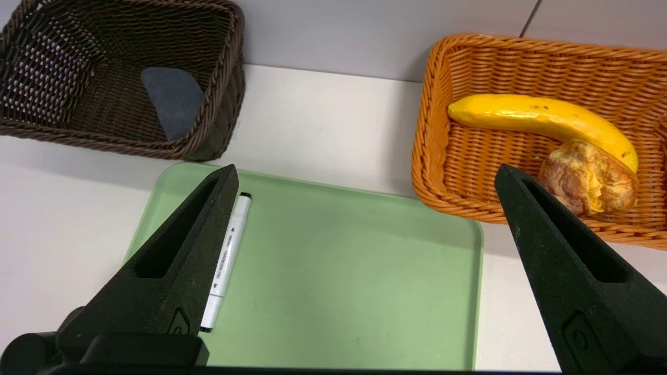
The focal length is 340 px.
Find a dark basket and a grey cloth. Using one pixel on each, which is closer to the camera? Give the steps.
Dark basket: pixel (79, 45), depth ≈ 46.7 cm
Grey cloth: pixel (174, 90), depth ≈ 39.8 cm
Compare the depths: 39.8 < 46.7
Closer: grey cloth
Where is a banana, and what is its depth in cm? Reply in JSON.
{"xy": [545, 116], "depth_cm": 35.1}
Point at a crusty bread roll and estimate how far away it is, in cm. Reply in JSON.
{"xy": [584, 176], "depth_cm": 29.4}
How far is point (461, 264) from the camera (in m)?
0.354
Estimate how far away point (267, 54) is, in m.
0.454
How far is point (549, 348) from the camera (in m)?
0.319
